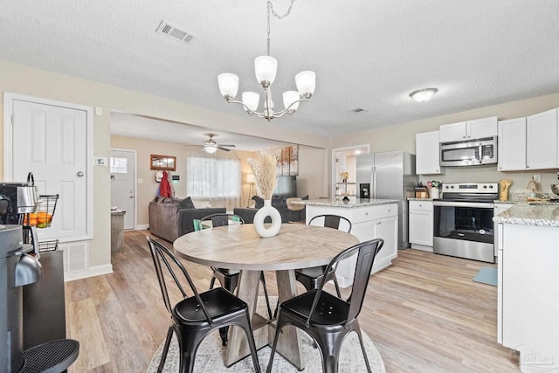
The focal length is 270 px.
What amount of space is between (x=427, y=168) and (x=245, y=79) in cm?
346

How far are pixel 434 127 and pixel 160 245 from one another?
196 inches

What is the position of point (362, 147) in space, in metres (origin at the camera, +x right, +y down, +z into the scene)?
(1.81, -0.85, 5.79)

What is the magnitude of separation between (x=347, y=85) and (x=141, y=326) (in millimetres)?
3233

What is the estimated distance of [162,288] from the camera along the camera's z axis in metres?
1.33

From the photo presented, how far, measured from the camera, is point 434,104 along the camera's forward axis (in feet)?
13.1

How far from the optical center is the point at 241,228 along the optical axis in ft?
7.10

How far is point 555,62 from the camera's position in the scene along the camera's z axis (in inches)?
105

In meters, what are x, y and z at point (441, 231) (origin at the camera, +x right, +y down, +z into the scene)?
(2.55, 0.70, 4.20)

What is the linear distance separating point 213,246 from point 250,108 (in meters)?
1.38

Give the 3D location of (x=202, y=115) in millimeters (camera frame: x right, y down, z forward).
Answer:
(-1197, -1096, 4137)

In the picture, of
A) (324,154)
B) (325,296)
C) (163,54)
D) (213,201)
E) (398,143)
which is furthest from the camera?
(213,201)

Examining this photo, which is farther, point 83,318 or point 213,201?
point 213,201

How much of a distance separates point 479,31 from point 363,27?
0.95 meters

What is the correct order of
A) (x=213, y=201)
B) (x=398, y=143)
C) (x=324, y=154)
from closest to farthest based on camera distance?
(x=398, y=143), (x=324, y=154), (x=213, y=201)

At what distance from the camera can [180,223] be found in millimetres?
4559

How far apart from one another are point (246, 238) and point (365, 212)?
1746 mm

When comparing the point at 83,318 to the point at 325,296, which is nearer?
the point at 325,296

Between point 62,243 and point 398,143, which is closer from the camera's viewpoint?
point 62,243

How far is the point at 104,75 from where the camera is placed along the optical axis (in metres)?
3.00

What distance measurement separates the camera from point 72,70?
288 centimetres

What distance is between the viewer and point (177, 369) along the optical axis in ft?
5.09

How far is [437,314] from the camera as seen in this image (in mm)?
2234
